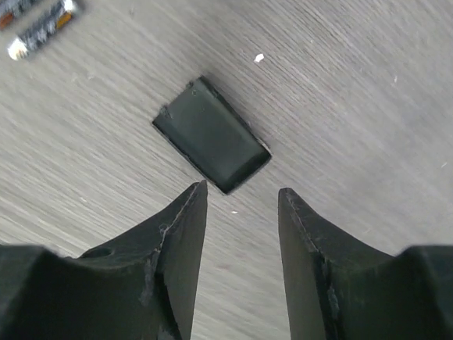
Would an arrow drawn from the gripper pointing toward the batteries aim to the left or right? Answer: Left
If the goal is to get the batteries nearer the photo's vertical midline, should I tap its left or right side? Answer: Left
